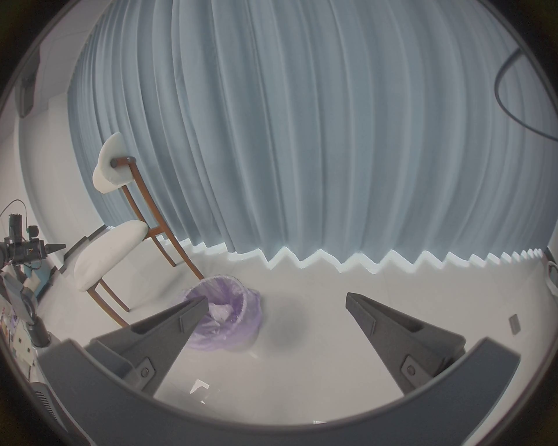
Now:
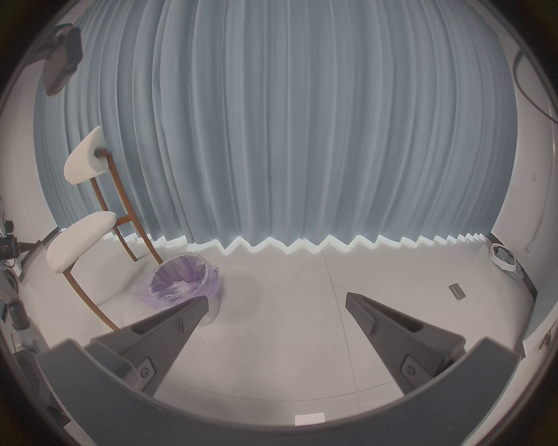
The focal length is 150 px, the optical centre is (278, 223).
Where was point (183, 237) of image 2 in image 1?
[223, 244]
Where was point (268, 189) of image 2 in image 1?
[322, 193]
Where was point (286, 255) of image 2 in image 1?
[339, 273]
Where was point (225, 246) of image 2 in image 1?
[269, 258]
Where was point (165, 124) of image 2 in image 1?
[195, 122]
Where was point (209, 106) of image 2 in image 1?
[244, 96]
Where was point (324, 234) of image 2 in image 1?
[387, 249]
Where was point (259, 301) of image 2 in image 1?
[305, 331]
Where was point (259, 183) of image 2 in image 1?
[311, 187]
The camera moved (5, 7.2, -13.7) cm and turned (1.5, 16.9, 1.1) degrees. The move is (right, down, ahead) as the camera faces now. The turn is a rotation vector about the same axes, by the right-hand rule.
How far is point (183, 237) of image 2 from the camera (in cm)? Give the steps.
In image 1: (223, 244)
Lens distortion: too large to triangulate
Estimated depth: about 100.6 cm
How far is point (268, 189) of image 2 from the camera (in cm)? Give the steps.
In image 1: (322, 193)
Lens distortion: small
Without the rotation = (322, 193) rotated by (-1.5, -16.9, -1.1) degrees = (276, 198)
Disparity in y = 198 - 189 = 9 px, too small to triangulate
Estimated depth: about 80.5 cm
